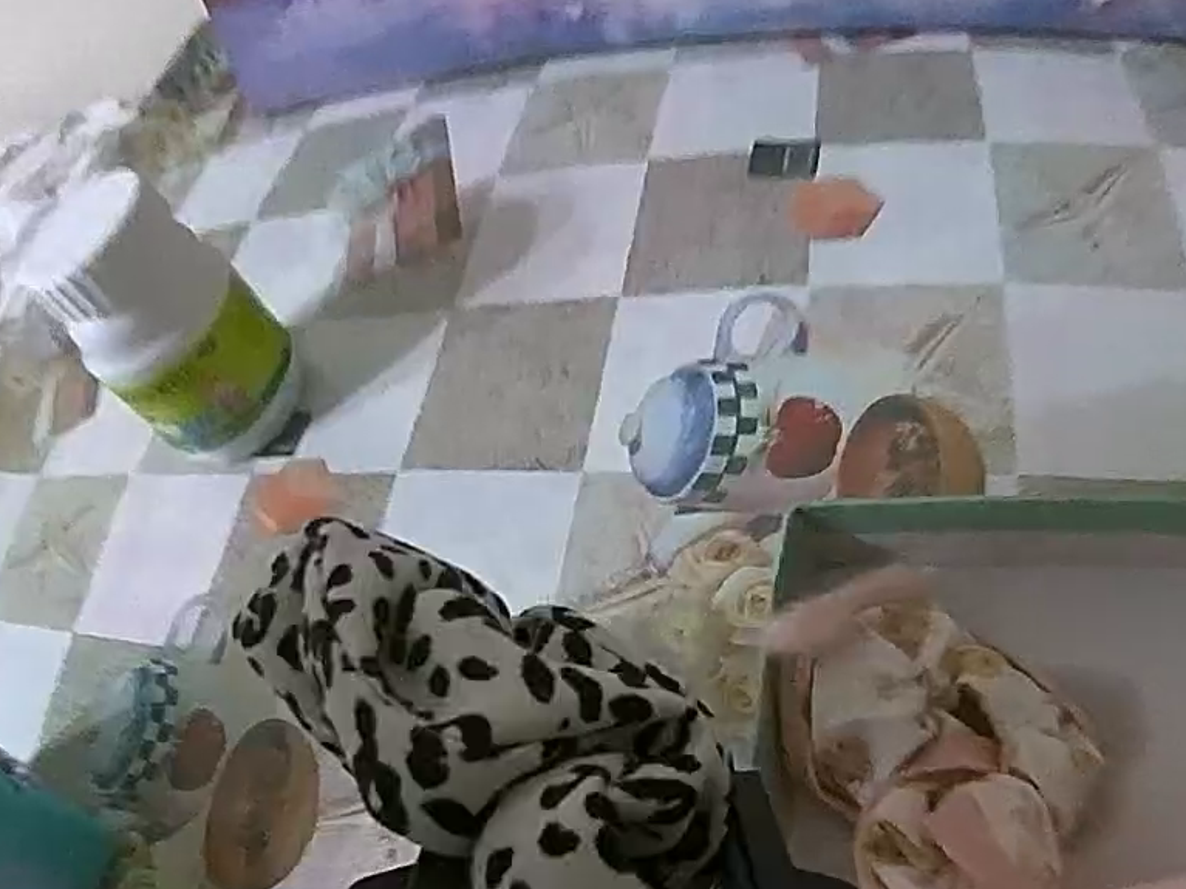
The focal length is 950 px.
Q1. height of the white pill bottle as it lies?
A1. It's 10 cm tall.

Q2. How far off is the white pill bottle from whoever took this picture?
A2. 26 cm, roughly.

